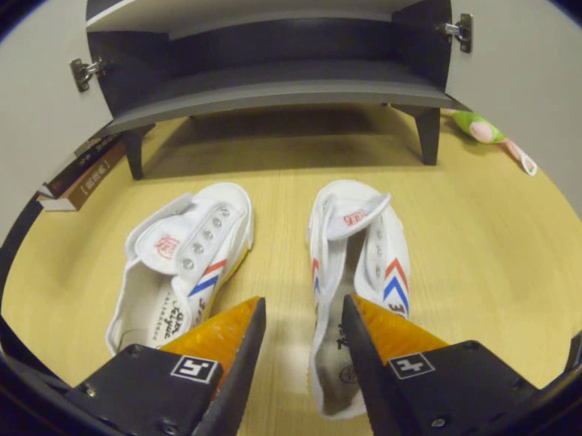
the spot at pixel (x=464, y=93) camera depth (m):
0.171
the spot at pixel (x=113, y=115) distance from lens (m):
0.249
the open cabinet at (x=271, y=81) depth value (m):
0.261
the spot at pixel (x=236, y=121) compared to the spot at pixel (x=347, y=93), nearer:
spot at pixel (x=347, y=93)
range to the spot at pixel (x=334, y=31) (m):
0.332
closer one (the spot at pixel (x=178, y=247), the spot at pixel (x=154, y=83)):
spot at pixel (x=178, y=247)
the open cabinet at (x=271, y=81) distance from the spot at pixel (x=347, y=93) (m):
0.109
